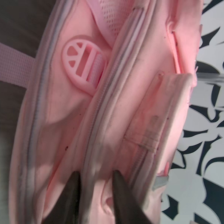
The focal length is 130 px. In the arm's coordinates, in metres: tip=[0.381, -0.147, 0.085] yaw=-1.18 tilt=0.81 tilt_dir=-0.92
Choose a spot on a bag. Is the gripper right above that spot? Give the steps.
Bag: pixel (125, 97)
Where the gripper would land: (93, 180)
Gap right in the picture ~ 0.025 m
Gap up in the picture ~ 0.057 m
Picture right, in the arm's axes = (cos(yaw), sin(yaw)) = (cos(-1.18), sin(-1.18)) = (0.381, -0.925)
Picture up, in the arm's axes = (-sin(yaw), cos(yaw)) = (0.925, 0.381)
Move = gap right * picture right + gap up * picture up = 0.025 * (0.381, -0.925) + 0.057 * (0.925, 0.381) = (0.062, -0.001) m
Target = tip + move = (0.381, -0.147) + (0.062, -0.001) = (0.443, -0.148) m
Distance to move = sqrt(0.062**2 + (-0.001)**2) = 0.062 m
Lined up (within 0.02 m)? 0.062 >= 0.02, so no
